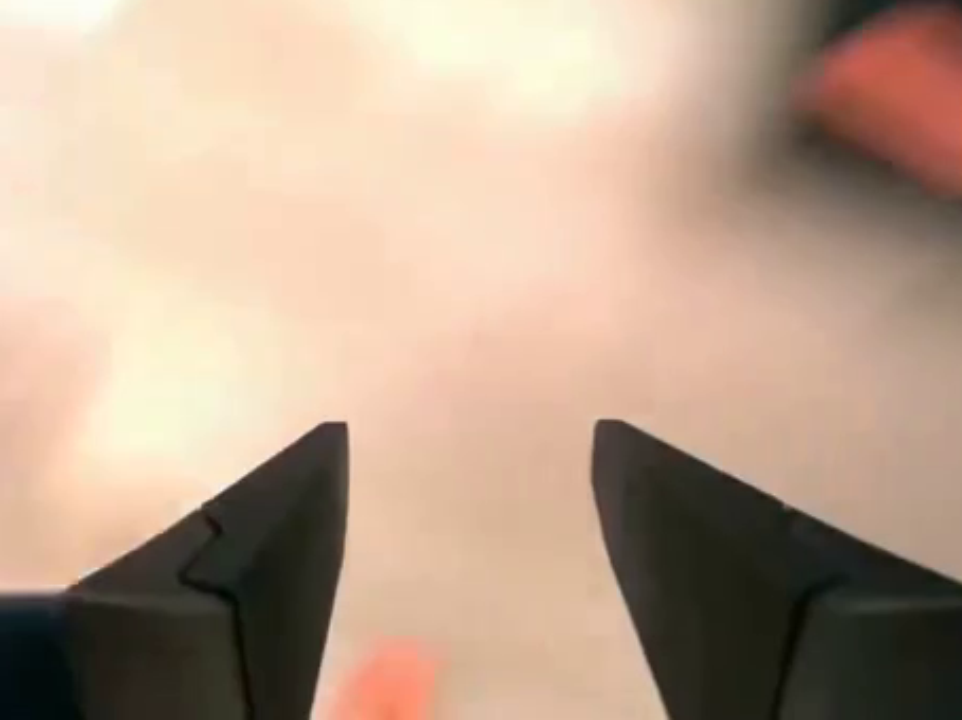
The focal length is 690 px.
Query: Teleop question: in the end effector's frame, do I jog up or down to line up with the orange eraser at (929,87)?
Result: up
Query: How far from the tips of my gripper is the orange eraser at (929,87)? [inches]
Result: roughly 7.0in
